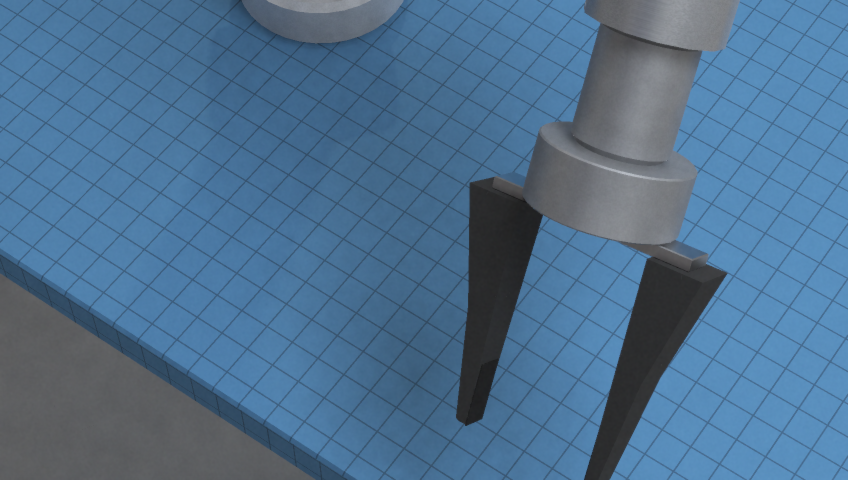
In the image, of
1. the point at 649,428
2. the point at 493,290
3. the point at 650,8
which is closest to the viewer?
the point at 650,8

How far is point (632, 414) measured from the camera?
806 millimetres

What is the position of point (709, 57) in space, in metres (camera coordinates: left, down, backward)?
(-0.167, -0.107, -1.099)

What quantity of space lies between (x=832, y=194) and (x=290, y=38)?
0.324 meters

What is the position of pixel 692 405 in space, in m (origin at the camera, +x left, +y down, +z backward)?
(-0.139, 0.085, -0.972)

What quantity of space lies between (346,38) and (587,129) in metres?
0.349

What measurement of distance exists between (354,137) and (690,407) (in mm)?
248

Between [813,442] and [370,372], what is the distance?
0.230 meters

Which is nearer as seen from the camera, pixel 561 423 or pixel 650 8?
pixel 650 8

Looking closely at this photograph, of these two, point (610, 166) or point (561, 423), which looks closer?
point (610, 166)

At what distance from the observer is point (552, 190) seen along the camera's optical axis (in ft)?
2.550

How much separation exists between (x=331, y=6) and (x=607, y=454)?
1.231 feet

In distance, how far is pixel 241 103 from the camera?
1.083 m

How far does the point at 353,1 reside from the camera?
1.081 meters

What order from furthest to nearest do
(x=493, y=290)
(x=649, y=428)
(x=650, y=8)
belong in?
(x=649, y=428), (x=493, y=290), (x=650, y=8)

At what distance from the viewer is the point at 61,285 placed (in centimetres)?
101.5

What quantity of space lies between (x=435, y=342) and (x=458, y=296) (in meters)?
0.031

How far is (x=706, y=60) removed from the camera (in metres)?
1.098

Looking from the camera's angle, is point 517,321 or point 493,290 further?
point 517,321

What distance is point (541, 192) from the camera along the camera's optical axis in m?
0.782

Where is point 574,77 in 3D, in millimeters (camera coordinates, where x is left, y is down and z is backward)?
(-87, -94, -1091)

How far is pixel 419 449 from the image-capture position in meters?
0.959

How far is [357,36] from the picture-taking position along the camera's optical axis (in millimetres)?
1104
